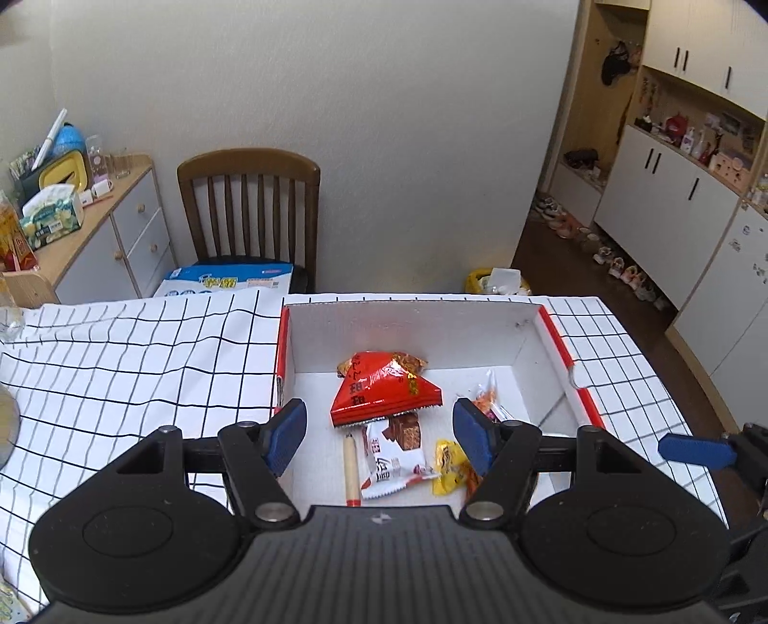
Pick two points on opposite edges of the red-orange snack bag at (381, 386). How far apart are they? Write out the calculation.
Real size ~ 6.3 cm
Endpoints: (373, 352), (388, 416)
Apparent size = sqrt((388 - 373)**2 + (416 - 352)**2) = 66 px
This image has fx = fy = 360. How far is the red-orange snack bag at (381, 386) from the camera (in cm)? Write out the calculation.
Distance = focal length * real size / apparent size = 360 * 6.3 / 66 = 34.4 cm
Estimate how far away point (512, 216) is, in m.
1.196
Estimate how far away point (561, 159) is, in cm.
242.9
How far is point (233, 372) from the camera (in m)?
0.390
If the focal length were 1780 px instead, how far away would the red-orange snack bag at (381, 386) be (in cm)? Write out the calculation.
Distance = focal length * real size / apparent size = 1780 * 6.3 / 66 = 169.9 cm
